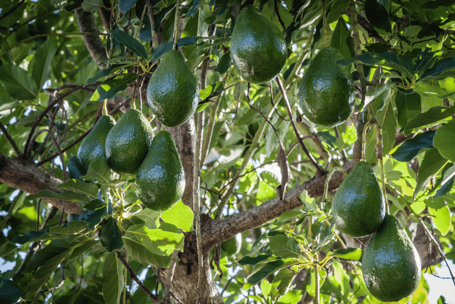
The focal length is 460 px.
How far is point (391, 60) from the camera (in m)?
0.591
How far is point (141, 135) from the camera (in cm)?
64.7
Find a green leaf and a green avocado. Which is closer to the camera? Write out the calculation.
Green leaf: pixel (60, 196), depth: about 66.5 cm
Green avocado: pixel (326, 90), depth: about 58.1 cm
Comparison: 58.1 < 66.5
Closer to the camera: green avocado
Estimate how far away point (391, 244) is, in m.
0.577
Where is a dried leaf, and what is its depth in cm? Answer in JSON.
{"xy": [283, 171], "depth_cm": 75.7}
